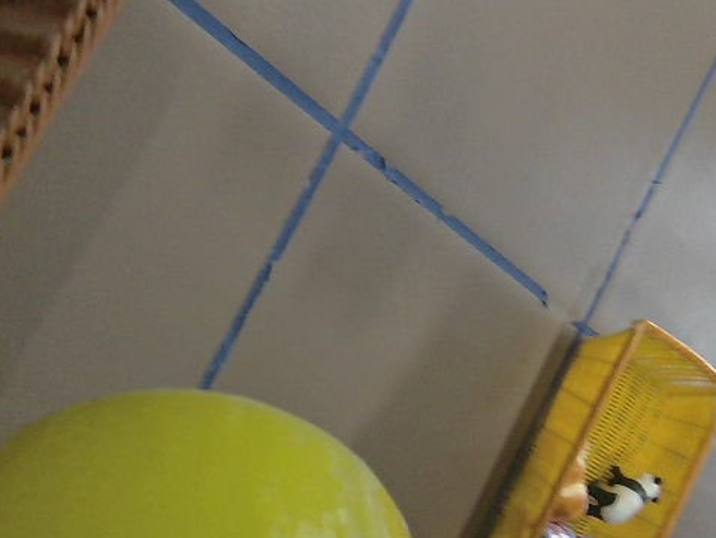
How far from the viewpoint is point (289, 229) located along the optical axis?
484mm

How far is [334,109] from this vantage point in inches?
18.91

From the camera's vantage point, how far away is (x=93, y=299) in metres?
0.409

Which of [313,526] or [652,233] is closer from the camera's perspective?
[313,526]

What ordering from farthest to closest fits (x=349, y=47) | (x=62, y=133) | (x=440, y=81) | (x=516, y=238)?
(x=516, y=238)
(x=440, y=81)
(x=349, y=47)
(x=62, y=133)

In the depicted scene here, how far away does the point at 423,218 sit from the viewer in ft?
1.848

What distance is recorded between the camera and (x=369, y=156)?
1.677ft

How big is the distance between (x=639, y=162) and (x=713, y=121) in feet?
0.484

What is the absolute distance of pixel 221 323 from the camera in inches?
18.44

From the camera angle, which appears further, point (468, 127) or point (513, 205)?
point (513, 205)

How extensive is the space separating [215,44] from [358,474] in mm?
332

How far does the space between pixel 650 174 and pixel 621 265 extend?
0.102 m

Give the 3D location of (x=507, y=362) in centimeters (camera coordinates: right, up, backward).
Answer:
(14.7, -9.2, -68.8)

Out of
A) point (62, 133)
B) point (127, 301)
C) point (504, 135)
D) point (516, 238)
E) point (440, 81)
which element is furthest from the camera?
point (516, 238)

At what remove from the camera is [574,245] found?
705mm

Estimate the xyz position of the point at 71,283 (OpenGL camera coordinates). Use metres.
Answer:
(-0.166, -0.008, -0.397)

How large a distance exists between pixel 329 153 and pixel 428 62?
0.108 m

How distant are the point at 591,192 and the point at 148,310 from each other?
0.461 m

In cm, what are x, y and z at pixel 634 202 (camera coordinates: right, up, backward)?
(29.5, 7.1, -75.3)

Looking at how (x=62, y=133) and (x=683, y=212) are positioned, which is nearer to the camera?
(x=62, y=133)

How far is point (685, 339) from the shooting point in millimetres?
920

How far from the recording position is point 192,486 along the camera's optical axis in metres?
0.119

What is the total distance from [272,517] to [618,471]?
83.1 cm
